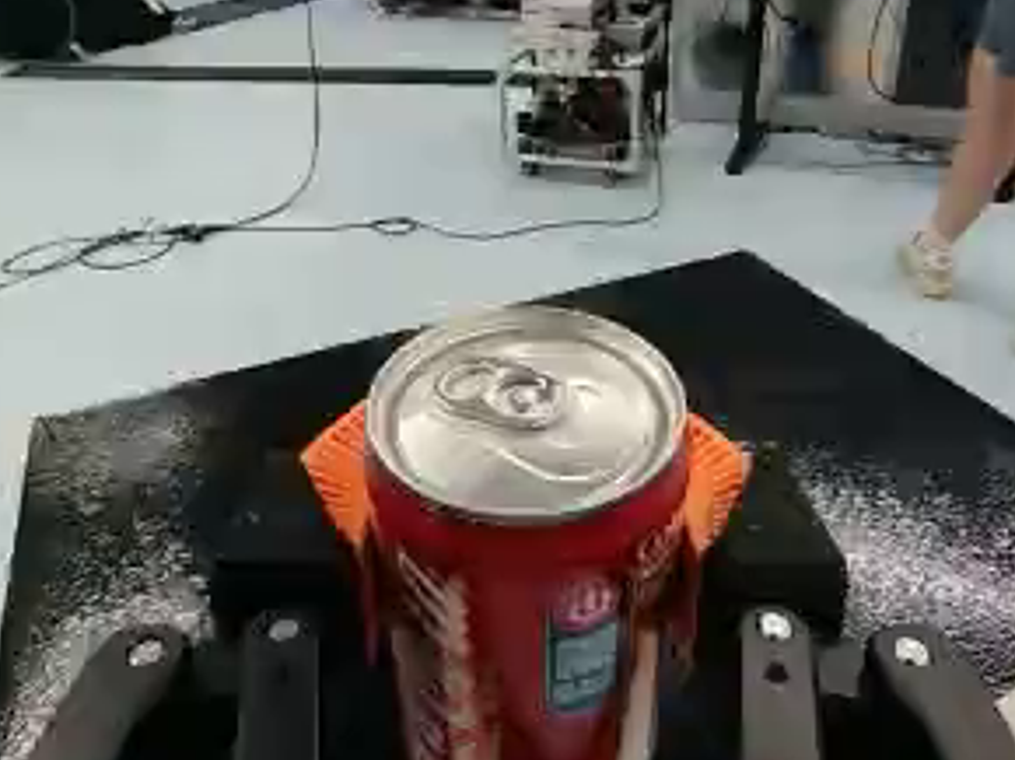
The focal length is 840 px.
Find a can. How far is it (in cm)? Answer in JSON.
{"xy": [523, 429], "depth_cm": 14.0}
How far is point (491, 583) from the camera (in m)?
0.131
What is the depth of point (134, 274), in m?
2.411
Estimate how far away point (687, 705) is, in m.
0.293
